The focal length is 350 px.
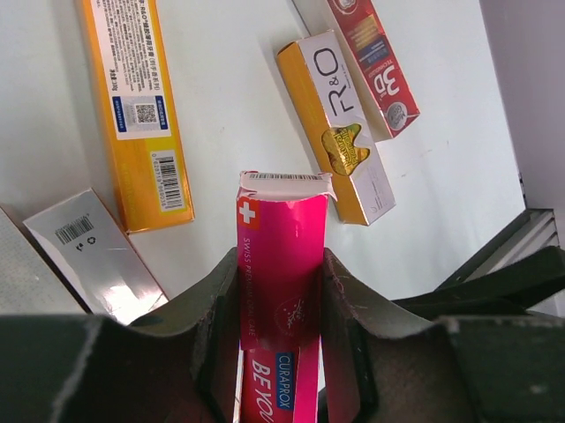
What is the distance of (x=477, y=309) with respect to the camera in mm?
189

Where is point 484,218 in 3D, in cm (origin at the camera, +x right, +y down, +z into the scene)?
(30.6, 0.7, 52.7)

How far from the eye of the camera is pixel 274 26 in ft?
1.100

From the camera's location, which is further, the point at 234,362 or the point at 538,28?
the point at 538,28

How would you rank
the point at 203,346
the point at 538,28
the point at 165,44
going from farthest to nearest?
the point at 538,28 → the point at 165,44 → the point at 203,346

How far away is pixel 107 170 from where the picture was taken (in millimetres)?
261

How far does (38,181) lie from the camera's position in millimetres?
238

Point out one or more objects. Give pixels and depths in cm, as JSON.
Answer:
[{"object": "magenta toothpaste carton", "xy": [281, 247], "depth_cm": 11.2}]

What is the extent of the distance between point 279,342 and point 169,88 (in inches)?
7.85

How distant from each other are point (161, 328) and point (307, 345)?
3.03 inches

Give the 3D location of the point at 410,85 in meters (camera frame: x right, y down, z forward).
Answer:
(0.158, -0.165, 0.436)

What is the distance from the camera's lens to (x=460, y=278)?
513 mm

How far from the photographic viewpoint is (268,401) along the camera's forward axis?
0.141 meters

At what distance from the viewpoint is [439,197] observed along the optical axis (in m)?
0.468

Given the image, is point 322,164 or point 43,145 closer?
point 43,145

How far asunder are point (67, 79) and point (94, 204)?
0.356ft

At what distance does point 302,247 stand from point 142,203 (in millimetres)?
163

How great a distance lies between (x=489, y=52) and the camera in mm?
532
